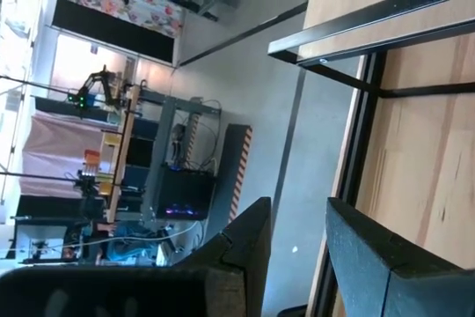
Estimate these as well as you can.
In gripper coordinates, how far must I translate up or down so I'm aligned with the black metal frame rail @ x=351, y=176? You'd move 0.088 m down.
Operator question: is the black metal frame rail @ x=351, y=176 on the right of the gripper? yes
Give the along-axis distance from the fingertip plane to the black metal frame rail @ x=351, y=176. Still 0.240 m.
